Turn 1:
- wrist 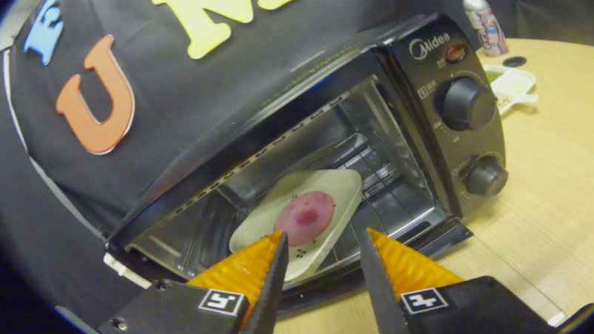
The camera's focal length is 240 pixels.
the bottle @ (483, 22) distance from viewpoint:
27.9 centimetres
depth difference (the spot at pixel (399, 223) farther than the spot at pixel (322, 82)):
9.1 centimetres
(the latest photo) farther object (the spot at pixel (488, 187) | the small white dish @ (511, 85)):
The small white dish @ (511, 85)
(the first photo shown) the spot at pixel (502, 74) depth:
27.3 centimetres
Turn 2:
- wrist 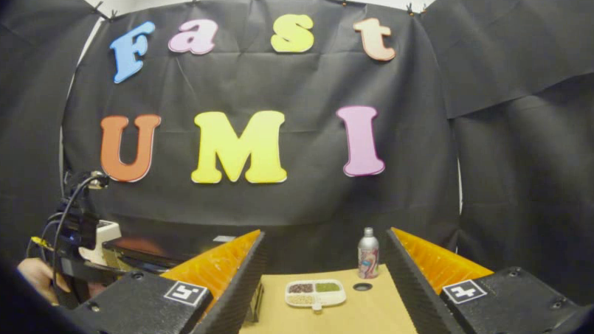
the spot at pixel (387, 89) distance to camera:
90.6 centimetres
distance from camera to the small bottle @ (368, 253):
64.9 centimetres
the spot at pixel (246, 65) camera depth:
87.4 centimetres
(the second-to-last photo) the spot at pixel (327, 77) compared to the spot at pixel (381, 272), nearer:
The spot at pixel (381, 272)
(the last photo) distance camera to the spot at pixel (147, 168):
79.1 centimetres
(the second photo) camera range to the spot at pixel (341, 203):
85.8 centimetres
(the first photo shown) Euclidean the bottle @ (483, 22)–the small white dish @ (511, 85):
19.5 centimetres
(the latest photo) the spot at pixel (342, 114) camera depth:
89.0 centimetres
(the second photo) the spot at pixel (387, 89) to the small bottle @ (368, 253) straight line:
73.9 centimetres
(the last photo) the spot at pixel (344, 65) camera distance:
90.4 centimetres
